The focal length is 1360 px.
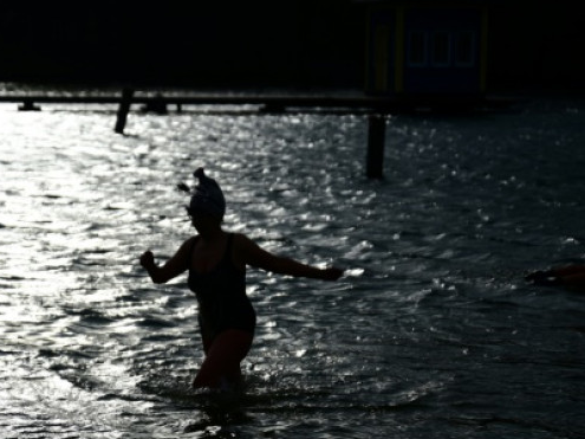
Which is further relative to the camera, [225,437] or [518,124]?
[518,124]

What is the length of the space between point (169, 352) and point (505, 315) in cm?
359

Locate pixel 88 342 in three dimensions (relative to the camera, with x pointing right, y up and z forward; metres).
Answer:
(-1.68, -1.01, 11.04)

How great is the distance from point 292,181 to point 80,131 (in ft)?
50.3

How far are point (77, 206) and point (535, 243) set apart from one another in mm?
7552

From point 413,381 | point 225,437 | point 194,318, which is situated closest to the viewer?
point 225,437

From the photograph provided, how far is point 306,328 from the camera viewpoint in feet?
39.0

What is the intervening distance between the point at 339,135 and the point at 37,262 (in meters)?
26.1

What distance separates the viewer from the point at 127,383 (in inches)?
381

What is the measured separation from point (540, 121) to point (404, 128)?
6.24 meters

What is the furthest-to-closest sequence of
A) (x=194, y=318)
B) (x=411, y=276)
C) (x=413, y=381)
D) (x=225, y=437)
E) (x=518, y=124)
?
(x=518, y=124) → (x=411, y=276) → (x=194, y=318) → (x=413, y=381) → (x=225, y=437)

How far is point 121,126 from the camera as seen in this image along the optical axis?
133 feet

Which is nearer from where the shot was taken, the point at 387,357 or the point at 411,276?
the point at 387,357

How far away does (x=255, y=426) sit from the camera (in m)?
8.56

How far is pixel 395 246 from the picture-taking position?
17.8 meters

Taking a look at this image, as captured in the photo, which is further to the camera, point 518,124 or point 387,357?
point 518,124

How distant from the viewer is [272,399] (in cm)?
930

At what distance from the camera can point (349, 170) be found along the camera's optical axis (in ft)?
98.4

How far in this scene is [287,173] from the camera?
28.9 meters

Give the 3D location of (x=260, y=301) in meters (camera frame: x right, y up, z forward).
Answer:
(-0.31, -0.80, 13.34)

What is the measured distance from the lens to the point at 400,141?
38.5m

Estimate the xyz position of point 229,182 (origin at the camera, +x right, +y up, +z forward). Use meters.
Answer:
(-1.24, 0.72, 26.71)

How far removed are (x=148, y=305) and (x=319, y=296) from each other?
1830 mm
